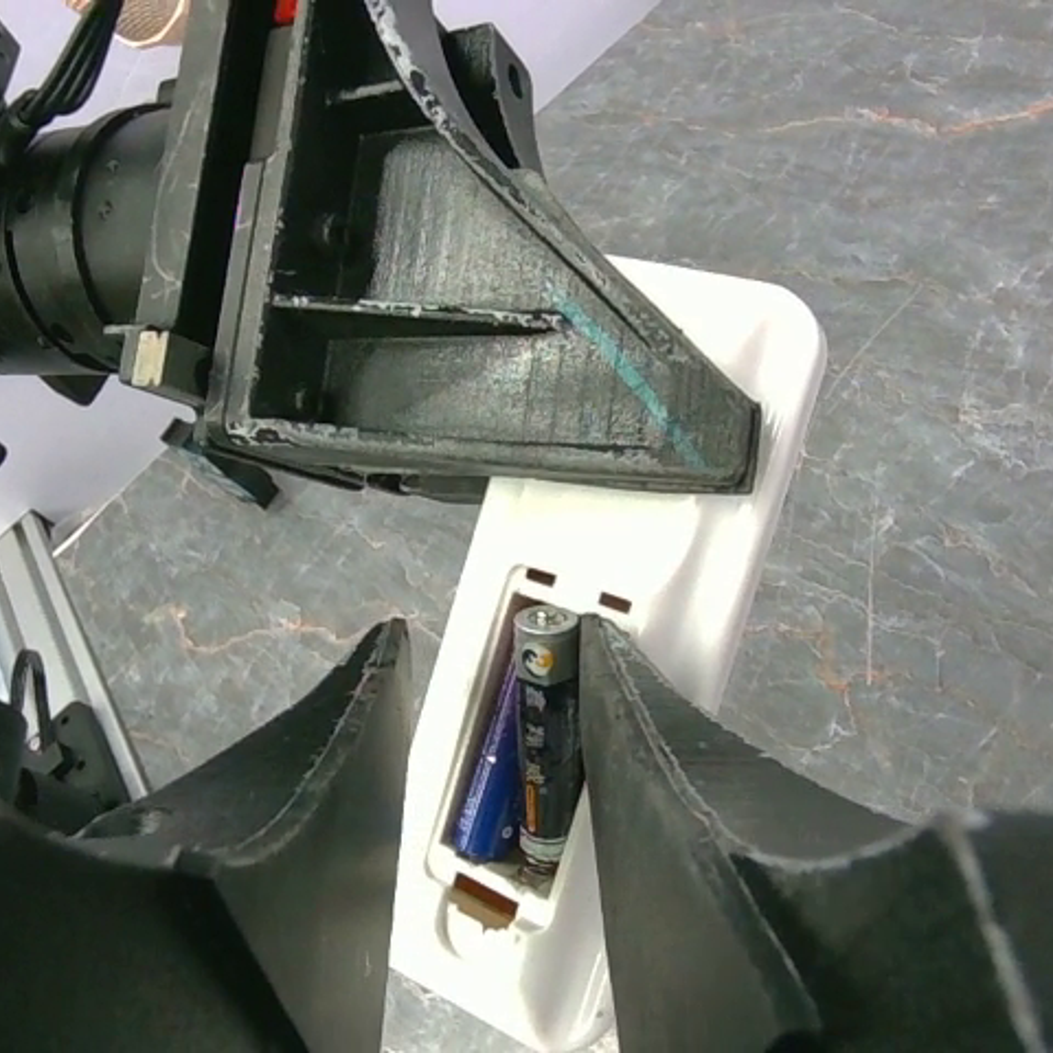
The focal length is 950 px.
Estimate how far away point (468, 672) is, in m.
0.161
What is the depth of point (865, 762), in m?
0.384
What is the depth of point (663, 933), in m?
0.075
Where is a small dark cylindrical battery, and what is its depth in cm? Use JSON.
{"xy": [545, 624], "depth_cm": 15.2}
